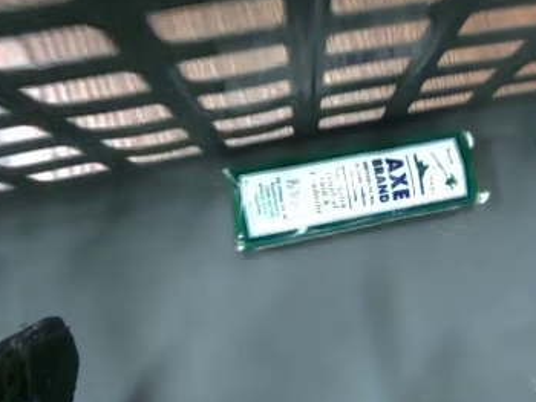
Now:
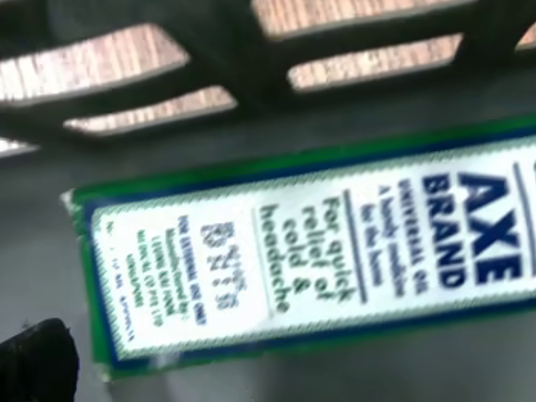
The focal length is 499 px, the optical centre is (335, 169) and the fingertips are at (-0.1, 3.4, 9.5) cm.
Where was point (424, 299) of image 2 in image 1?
[374, 206]
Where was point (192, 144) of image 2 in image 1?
[263, 147]
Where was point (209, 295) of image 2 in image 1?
[288, 208]
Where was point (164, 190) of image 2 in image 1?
[269, 166]
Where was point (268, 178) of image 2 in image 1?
[312, 161]
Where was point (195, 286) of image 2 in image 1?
[282, 205]
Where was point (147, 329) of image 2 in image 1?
[263, 224]
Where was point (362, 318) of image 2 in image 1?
[350, 215]
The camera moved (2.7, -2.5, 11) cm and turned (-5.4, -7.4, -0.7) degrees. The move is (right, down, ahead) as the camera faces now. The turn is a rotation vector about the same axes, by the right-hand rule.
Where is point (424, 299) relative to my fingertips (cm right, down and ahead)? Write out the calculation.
Same point in image 1: (374, 206)
Lens distortion: small
Without the rotation = (374, 206) rotated by (5.4, 7.4, 0.7) degrees = (440, 160)
Parallax in y = 160 - 299 = -139 px
Pixels from centre = 160 - 169 = -9 px
Depth = (focal length · move down - pixels from centre · move ahead) / parallax = (499 · (-2.5) - (-9) · 11) / (-139) = (-1247.5 - (-99)) / (-139) = -1148.5 / (-139) = 8.3 cm
Right of the camera = (x - centre x) · depth / focal length = (424 - 335) · 8.3 / 499 = 1.5 cm
Down from the camera = (y - centre y) · depth / focal length = (299 - 169) · 8.3 / 499 = 2.2 cm
Offset = (right, down, depth) - fingertips = (1.5, 2.2, 8.3) - (-0.1, 3.4, 9.5) = (1.6, -1.2, -1.2) cm
If I closed now, would that point be between the fingertips? maybe
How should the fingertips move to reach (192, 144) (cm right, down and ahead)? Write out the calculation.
Same point in image 1: (263, 147)
Lens distortion: small
Without the rotation = (263, 147) rotated by (5.4, 7.4, 0.7) degrees = (328, 99)
Parallax in x = 328 - 192 = 136 px
Pixels from centre = 328 - 335 = -7 px
Depth = (focal length · move right - pixels from centre · move ahead) / parallax = (499 · 2.7 - (-7) · 11) / 136 = (1347.3 - (-77)) / 136 = 1424.3 / 136 = 10.5 cm
Right of the camera = (x - centre x) · depth / focal length = (192 - 335) · 10.5 / 499 = -3.0 cm
Down from the camera = (y - centre y) · depth / focal length = (144 - 169) · 10.5 / 499 = -0.5 cm
Offset = (right, down, depth) - fingertips = (-3.0, -0.5, 10.5) - (-0.1, 3.4, 9.5) = (-2.9, -3.9, 1.0) cm
If I closed now, would that point be between the fingertips? no
